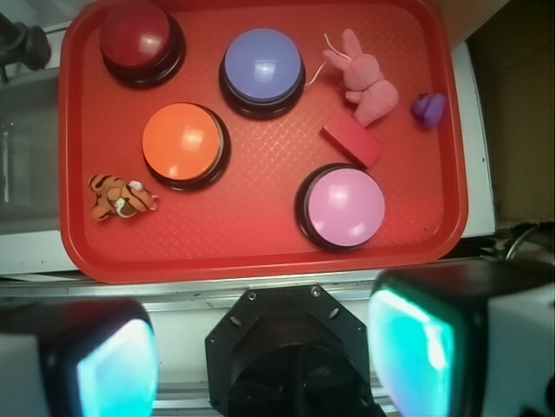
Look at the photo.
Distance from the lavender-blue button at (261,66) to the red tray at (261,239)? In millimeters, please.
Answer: 160 millimeters.
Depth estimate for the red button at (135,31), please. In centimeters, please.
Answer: 25.3 centimeters.
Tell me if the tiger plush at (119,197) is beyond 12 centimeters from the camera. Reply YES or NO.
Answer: YES.
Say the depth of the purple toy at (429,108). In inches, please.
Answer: 10.7 inches.
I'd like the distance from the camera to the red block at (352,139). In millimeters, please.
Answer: 273 millimeters.
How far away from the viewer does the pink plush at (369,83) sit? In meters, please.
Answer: 0.258 meters.
